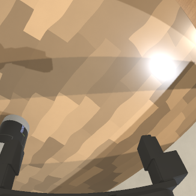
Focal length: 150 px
[INFO] distance camera to the bottle at [8, 131]: 18.5 cm
[INFO] distance camera to point [41, 49]: 17.9 cm
[INFO] distance camera to point [34, 20]: 15.9 cm
[INFO] distance camera to point [76, 136]: 26.1 cm
[INFO] distance camera to point [31, 129]: 23.8 cm
[INFO] distance camera to point [124, 131]: 27.4 cm
[INFO] est. distance the bottle at [8, 131] to point [34, 20]: 15.2 cm
[INFO] point [19, 28] z distance from camera: 16.0 cm
